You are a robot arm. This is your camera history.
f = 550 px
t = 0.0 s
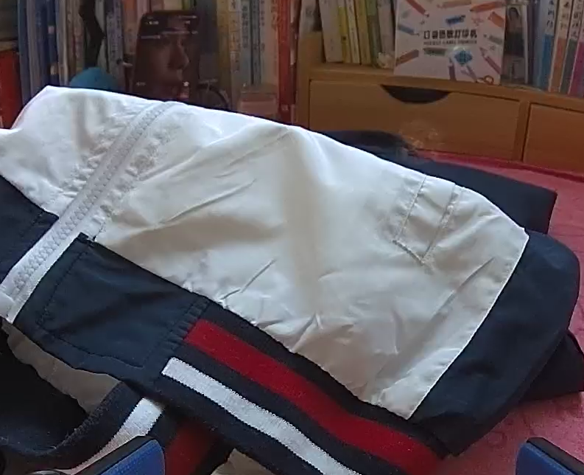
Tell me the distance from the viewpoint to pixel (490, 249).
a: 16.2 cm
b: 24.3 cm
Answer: b
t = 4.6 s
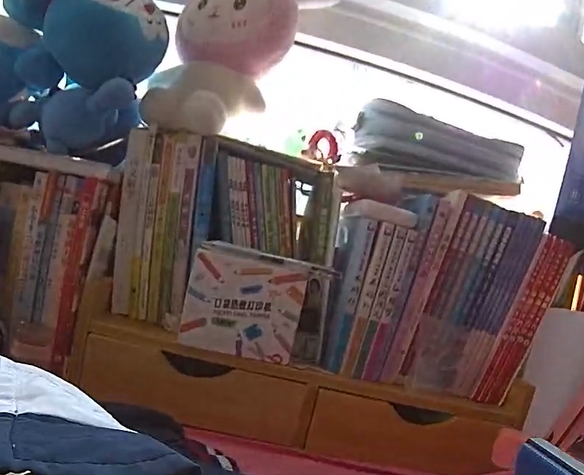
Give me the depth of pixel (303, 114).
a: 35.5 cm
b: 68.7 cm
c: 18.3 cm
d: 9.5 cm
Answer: b
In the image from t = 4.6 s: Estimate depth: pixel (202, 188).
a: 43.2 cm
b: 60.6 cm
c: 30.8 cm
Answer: b
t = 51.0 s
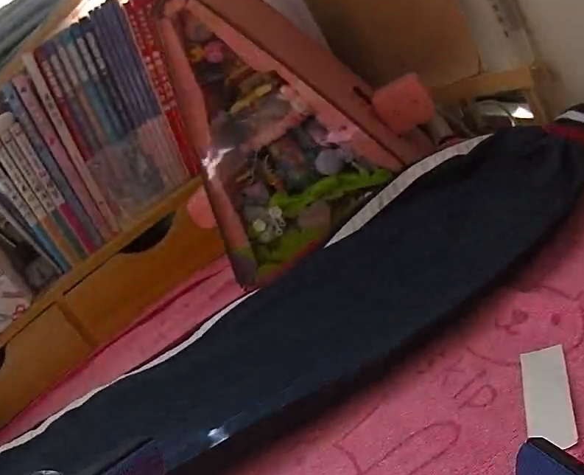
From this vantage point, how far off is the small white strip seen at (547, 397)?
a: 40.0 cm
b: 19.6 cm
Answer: b
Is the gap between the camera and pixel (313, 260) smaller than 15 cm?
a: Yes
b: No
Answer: b
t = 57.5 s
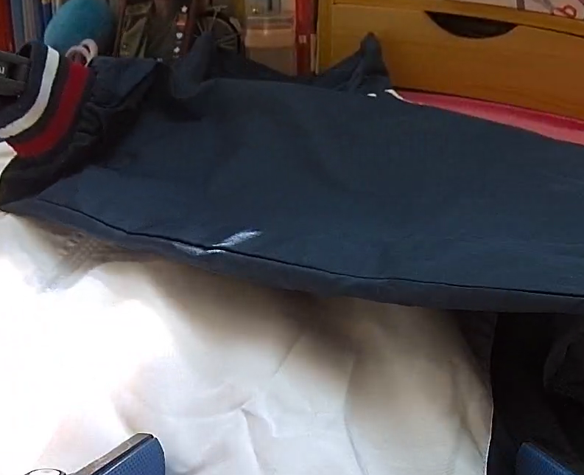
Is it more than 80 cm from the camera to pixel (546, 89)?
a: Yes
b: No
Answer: b
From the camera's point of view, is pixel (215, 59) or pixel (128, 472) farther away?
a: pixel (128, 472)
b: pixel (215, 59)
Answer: b
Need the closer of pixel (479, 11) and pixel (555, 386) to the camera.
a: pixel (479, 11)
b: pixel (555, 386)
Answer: b
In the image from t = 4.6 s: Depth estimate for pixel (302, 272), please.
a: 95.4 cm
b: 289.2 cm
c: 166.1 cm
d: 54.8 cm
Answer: d
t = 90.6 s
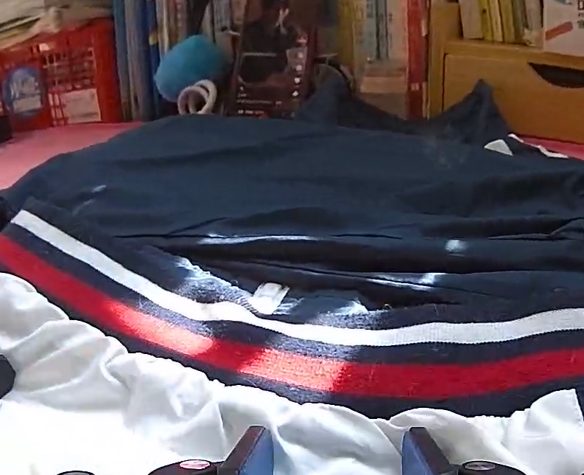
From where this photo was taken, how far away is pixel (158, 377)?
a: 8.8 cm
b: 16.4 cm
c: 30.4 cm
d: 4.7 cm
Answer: b
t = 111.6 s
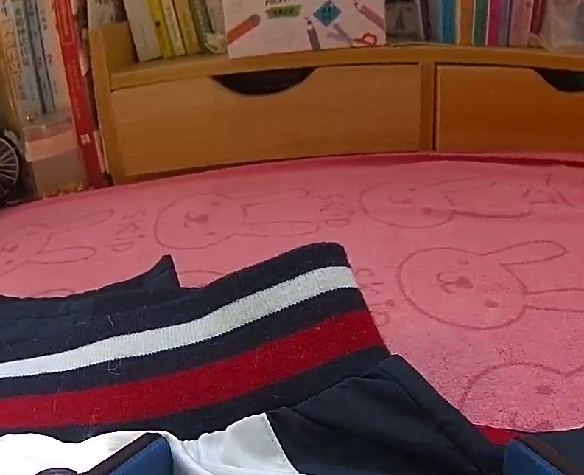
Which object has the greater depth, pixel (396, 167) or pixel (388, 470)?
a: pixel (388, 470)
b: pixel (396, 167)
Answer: b
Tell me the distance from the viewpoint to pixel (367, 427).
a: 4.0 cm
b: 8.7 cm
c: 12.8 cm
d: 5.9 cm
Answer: c
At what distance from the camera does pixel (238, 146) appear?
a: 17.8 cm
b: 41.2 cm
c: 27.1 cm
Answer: b
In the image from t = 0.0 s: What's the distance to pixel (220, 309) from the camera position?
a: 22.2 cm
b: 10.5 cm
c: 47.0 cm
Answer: a
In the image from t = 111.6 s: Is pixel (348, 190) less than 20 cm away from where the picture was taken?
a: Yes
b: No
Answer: b
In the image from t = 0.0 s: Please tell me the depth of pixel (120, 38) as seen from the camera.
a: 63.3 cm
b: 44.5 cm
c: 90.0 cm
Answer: a
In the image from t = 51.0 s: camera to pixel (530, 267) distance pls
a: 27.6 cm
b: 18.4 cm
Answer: a
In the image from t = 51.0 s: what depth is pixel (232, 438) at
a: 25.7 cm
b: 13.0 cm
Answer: a
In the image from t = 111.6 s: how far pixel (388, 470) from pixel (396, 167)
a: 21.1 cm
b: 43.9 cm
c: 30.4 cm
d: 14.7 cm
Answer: c
